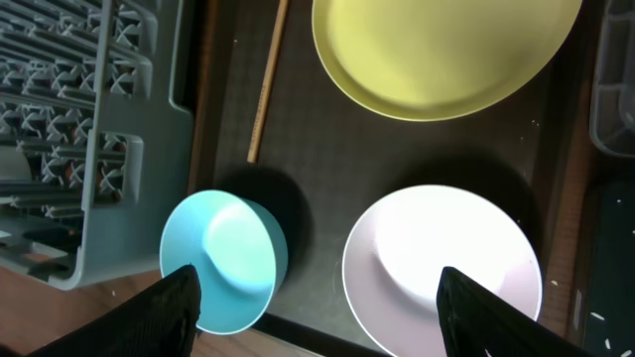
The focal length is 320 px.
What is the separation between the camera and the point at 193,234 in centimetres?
30.7

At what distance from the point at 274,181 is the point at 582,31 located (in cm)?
25.6

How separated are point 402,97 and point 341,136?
0.06m

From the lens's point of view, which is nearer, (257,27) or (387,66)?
(387,66)

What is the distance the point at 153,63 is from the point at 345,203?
213mm

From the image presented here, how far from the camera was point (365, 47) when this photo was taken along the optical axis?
269 millimetres

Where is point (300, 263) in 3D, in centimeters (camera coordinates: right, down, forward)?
(-1.3, 7.8, 28.9)

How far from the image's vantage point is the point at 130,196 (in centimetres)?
28.9

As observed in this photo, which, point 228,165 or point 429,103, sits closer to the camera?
point 429,103

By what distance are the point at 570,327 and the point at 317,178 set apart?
209 millimetres

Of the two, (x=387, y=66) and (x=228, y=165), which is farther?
(x=228, y=165)

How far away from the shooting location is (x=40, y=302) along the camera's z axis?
43.1cm

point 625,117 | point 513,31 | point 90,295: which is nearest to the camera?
point 625,117

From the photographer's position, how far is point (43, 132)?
40.5 cm

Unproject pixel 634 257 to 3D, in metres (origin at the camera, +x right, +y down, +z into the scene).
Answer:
(0.205, 0.051, 0.205)

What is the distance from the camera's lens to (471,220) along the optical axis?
0.757 feet

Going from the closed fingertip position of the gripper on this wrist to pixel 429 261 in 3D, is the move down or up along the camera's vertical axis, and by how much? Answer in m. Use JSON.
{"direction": "down", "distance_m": 0.030}

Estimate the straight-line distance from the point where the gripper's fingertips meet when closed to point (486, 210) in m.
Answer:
0.15

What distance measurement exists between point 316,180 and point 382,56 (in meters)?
0.12

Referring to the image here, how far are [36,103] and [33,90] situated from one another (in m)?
0.02

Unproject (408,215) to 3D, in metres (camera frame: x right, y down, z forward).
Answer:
(0.072, 0.030, 0.247)

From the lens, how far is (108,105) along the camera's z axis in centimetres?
25.7

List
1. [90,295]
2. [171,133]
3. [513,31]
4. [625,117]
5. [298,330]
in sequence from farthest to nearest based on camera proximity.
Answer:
[90,295]
[171,133]
[298,330]
[513,31]
[625,117]

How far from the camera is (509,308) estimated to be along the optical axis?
69 mm

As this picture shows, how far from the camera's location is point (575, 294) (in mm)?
215

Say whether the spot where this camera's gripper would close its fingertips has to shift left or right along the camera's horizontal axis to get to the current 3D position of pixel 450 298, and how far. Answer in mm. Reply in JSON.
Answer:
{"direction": "right", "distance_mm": 37}

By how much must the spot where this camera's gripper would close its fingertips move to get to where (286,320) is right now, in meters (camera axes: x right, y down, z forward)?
(-0.026, 0.097, 0.199)
